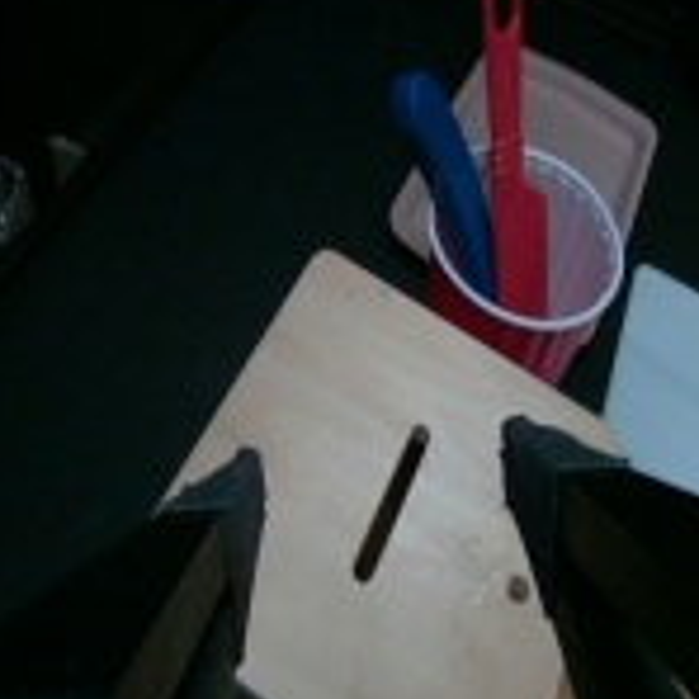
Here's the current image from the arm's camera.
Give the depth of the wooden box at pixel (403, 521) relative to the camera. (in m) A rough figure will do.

Maybe 0.33 metres.

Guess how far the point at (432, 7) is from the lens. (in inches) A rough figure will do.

Its depth is about 29 inches.

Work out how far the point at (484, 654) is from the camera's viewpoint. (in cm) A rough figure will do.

30 centimetres or so.

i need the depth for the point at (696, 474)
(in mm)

Somewhere near 496 millimetres.

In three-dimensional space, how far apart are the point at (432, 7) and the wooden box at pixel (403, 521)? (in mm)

~526 millimetres

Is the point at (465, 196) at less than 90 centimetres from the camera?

yes

